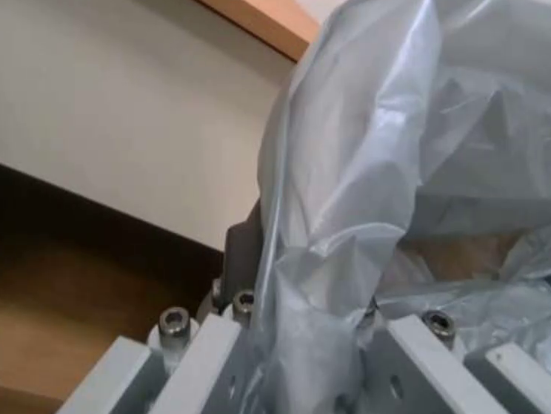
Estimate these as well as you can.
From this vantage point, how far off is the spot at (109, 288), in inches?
21.4 inches or so.
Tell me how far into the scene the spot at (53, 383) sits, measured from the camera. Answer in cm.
About 41.3 centimetres.
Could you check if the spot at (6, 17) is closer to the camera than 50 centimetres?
Yes.
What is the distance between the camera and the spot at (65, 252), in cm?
Roughly 54.1 centimetres from the viewpoint.
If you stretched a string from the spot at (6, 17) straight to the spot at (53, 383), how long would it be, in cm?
I'd say 32.7 centimetres.
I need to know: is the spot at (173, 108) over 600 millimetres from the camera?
No.
